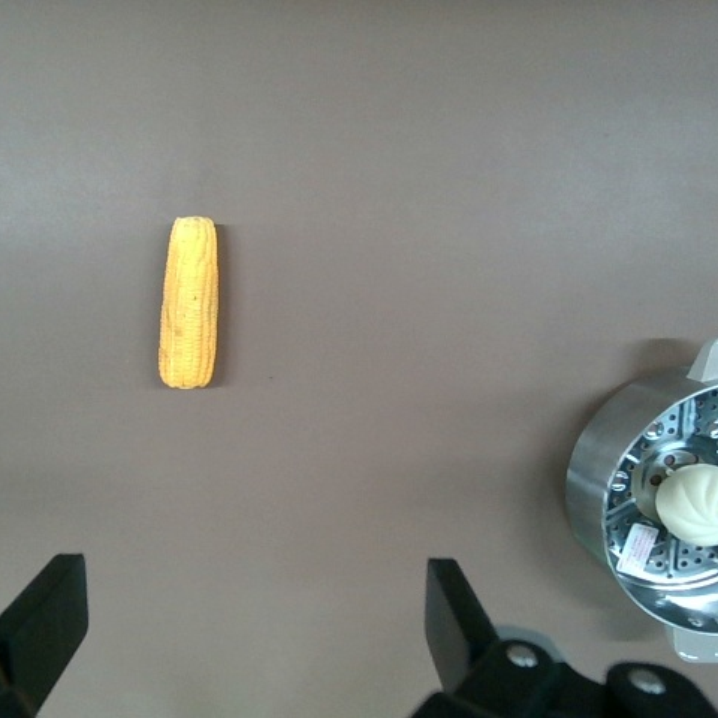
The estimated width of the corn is 4.7 centimeters.
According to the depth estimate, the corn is 50.7 centimeters from the camera.
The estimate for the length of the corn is 15.2 centimeters.
